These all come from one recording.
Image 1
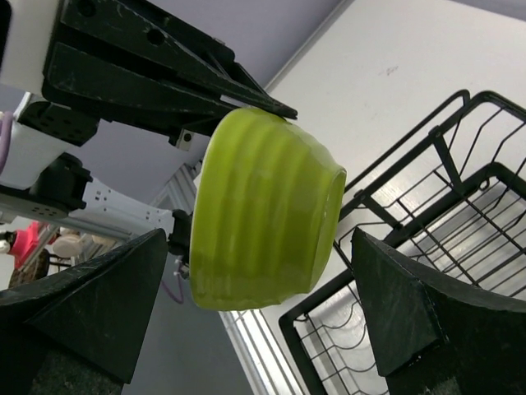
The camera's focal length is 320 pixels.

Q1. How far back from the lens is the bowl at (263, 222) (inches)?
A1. roughly 4.9 inches

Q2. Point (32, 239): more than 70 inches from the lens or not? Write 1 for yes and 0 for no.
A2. 0

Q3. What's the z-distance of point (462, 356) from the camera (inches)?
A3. roughly 2.5 inches

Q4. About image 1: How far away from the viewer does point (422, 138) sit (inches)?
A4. roughly 22.6 inches

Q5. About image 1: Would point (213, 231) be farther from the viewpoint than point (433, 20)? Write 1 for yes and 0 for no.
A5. 0

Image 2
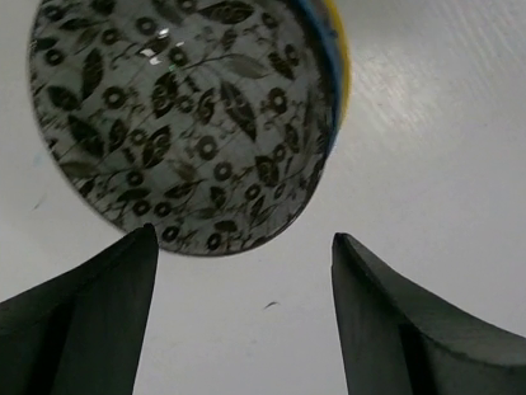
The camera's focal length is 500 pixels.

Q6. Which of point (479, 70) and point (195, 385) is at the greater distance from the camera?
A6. point (195, 385)

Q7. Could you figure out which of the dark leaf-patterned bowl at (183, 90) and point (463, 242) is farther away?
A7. point (463, 242)

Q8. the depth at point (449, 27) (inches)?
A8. roughly 8.8 inches

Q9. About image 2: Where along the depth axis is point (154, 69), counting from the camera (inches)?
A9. roughly 8.5 inches

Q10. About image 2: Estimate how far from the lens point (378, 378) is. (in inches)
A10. roughly 3.6 inches

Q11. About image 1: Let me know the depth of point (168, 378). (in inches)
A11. roughly 28.4 inches

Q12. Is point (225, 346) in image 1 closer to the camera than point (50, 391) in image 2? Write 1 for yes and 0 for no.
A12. 0

